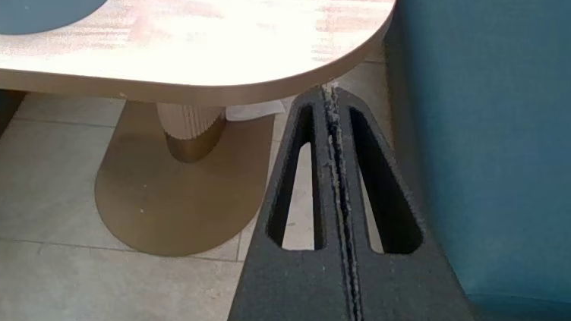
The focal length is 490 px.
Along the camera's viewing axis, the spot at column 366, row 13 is fifteen inches out.
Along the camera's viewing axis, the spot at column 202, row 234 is forty-two inches out.
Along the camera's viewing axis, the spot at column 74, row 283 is thirty-nine inches out.
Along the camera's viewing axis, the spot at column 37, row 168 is forty-five inches out.
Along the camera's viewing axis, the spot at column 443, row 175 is twenty-seven inches out.
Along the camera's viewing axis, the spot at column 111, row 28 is fourteen inches out.
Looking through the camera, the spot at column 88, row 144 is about forty-seven inches away.
